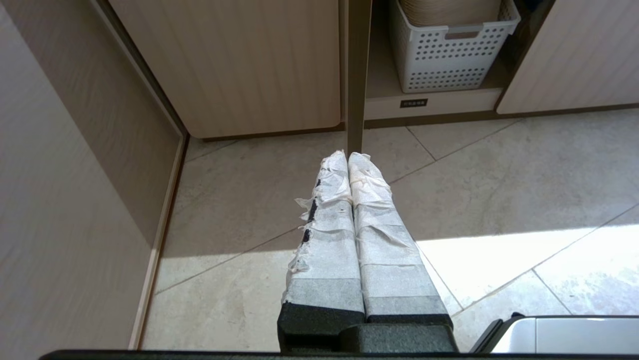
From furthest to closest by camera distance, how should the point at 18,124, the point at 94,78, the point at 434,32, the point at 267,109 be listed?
the point at 267,109 > the point at 434,32 > the point at 94,78 > the point at 18,124

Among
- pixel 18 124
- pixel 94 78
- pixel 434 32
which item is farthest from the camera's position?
pixel 434 32

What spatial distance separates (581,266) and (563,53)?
0.473 m

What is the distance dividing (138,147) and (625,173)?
117.9cm

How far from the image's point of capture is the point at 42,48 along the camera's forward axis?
19.05 inches

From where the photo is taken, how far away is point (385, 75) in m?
0.941

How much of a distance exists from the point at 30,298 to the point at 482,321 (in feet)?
2.530

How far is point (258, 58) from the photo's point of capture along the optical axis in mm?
711

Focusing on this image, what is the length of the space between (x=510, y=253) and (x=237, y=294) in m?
0.616

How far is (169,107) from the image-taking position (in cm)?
83.6

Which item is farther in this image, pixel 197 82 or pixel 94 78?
pixel 197 82

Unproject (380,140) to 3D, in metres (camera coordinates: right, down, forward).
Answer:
(0.177, -0.129, 0.927)

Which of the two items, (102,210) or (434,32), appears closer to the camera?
(102,210)

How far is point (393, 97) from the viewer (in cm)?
84.5

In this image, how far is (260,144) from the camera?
94.5 centimetres

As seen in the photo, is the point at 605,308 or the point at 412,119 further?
the point at 412,119

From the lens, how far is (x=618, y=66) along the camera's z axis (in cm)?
76.0

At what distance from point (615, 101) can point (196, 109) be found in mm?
1102

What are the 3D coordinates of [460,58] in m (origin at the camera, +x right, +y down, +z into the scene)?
(0.354, -0.317, 0.804)

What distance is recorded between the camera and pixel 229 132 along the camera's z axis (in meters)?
0.903

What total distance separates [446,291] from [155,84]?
81.5cm

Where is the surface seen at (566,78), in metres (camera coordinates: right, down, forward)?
(0.608, -0.262, 0.787)

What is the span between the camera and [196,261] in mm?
761
